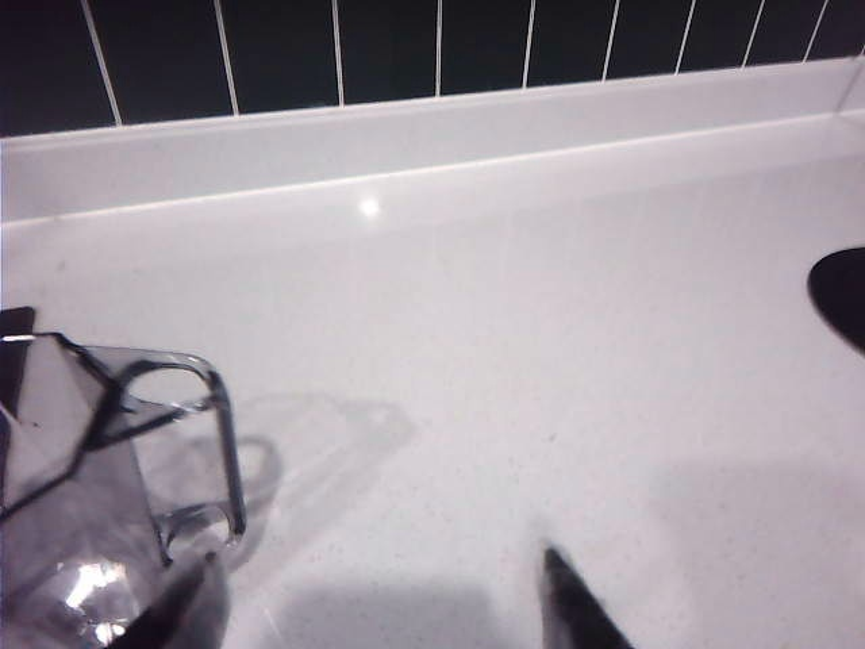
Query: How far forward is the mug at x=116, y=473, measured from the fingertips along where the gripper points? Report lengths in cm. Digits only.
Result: 8
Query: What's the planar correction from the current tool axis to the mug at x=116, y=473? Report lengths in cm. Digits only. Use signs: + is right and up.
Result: [-10, -6]
